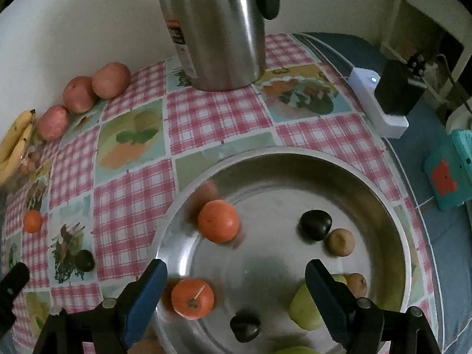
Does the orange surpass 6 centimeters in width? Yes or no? no
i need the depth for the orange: 16.2 centimeters
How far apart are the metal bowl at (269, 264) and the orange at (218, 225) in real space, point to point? 5.8 centimeters
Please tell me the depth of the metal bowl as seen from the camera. 17.5 centimeters
